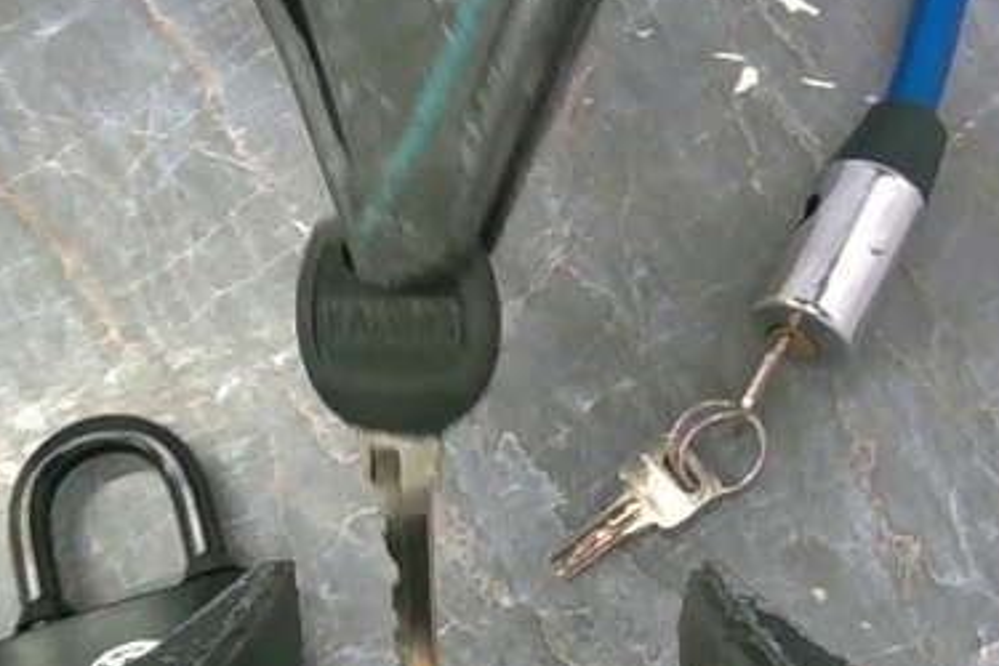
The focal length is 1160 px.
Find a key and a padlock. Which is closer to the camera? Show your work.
Key: pixel (662, 496), depth ≈ 25.0 cm
Padlock: pixel (65, 648), depth ≈ 21.7 cm
Depths: 21.7 < 25.0
Closer to the camera: padlock
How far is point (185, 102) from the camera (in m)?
0.265
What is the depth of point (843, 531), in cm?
25.5
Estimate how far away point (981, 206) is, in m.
0.271
